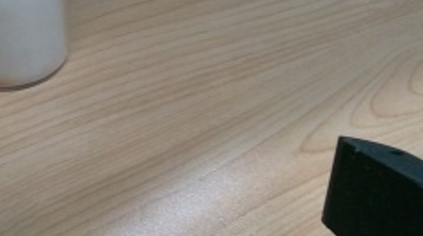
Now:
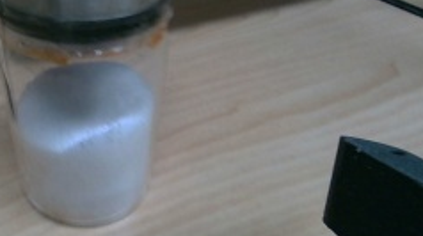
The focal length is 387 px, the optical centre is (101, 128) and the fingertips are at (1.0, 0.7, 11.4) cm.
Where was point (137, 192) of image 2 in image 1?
[54, 54]
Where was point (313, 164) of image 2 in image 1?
[223, 36]
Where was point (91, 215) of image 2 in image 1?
[10, 76]
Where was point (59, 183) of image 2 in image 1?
out of view
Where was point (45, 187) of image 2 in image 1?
out of view
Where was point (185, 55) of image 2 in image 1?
out of view
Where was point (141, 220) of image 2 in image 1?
[59, 83]
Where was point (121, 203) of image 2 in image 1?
[38, 62]
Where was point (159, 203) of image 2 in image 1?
[77, 69]
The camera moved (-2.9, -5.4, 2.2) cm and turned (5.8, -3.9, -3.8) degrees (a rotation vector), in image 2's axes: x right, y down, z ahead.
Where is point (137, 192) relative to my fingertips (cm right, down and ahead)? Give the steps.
In image 1: (54, 54)
Lens distortion: small
With the camera's turn undone = (54, 54) rotated by (-5.8, 3.9, 3.8) degrees = (85, 92)
Shift in y = 92 - 192 = -100 px
Pixels from centre = 92 - 128 = -36 px
Depth = (focal length · move down - pixels from centre · move ahead) / shift = (387 · (-5.4) - (-36) · 2.2) / (-100) = (-2089.8 - (-79.2)) / (-100) = -2010.6 / (-100) = 20.1 cm
Right of the camera = (x - centre x) · depth / focal length = (137 - 101) · 20.1 / 387 = 1.9 cm
Down from the camera = (y - centre y) · depth / focal length = (192 - 128) · 20.1 / 387 = 3.3 cm
Offset = (right, down, depth) - fingertips = (1.9, 3.3, 20.1) - (1.0, 0.7, 11.4) = (0.9, 2.6, 8.7) cm
If I closed now, would that point be between the fingertips? no
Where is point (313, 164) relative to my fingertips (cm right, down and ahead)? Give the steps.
In image 1: (223, 36)
Lens distortion: small
With the camera's turn undone = (223, 36) rotated by (-5.8, 3.9, 3.8) degrees = (255, 84)
Shift in y = 84 - 164 = -80 px
Pixels from centre = 84 - 128 = -44 px
Depth = (focal length · move down - pixels from centre · move ahead) / shift = (387 · (-5.4) - (-44) · 2.2) / (-80) = (-2089.8 - (-96.8)) / (-80) = -1993 / (-80) = 24.9 cm
Right of the camera = (x - centre x) · depth / focal length = (313 - 101) · 24.9 / 387 = 13.6 cm
Down from the camera = (y - centre y) · depth / focal length = (164 - 128) · 24.9 / 387 = 2.3 cm
Offset = (right, down, depth) - fingertips = (13.6, 2.3, 24.9) - (1.0, 0.7, 11.4) = (12.6, 1.6, 13.5) cm
If I closed now, would that point be between the fingertips? no
